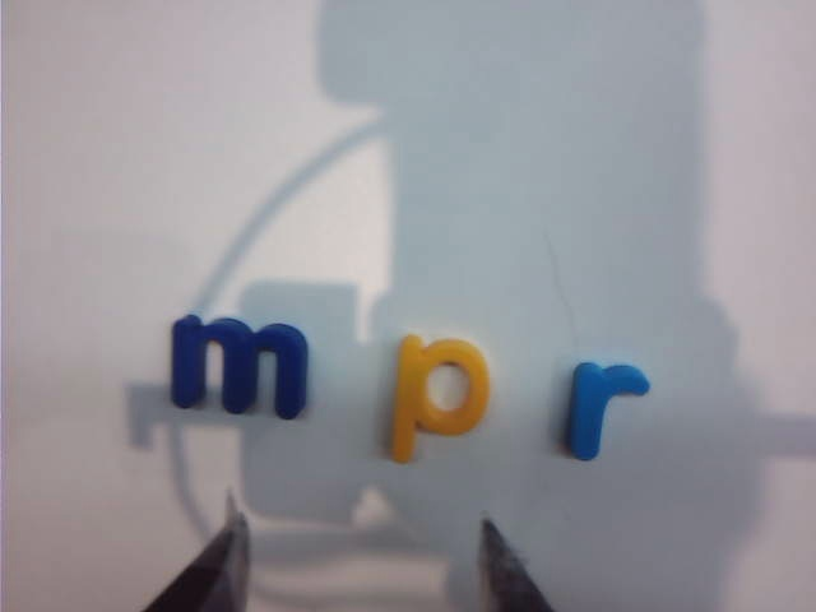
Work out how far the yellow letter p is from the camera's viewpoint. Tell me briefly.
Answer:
That's 14.2 centimeters.
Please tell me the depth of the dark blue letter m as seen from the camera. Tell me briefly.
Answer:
It's roughly 14.3 centimeters from the lens.
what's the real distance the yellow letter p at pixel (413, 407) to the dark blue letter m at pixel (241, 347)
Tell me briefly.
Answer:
4.5 centimeters or so.
